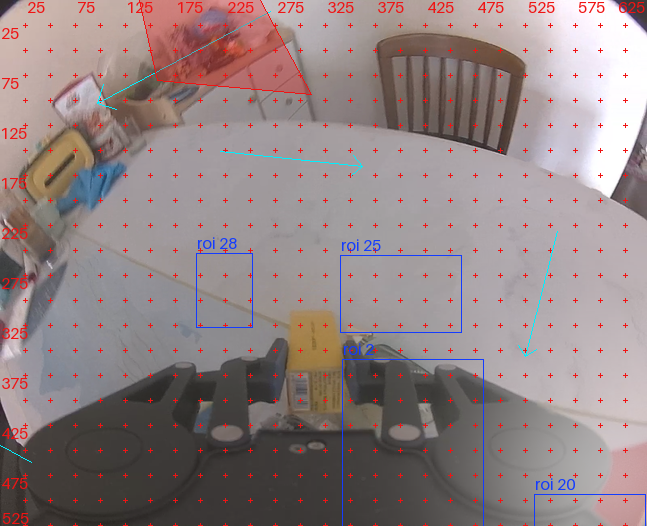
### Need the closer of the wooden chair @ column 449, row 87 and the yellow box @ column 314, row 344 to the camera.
The yellow box

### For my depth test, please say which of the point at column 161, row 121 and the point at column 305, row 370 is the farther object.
The point at column 161, row 121

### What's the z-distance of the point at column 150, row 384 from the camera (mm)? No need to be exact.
75 millimeters

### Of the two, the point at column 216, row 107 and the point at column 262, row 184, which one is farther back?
The point at column 216, row 107

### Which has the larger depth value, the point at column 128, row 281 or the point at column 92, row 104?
The point at column 92, row 104

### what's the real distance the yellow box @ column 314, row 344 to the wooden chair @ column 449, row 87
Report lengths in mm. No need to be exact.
960 millimeters

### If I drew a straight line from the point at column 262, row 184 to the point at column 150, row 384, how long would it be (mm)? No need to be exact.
321 millimeters

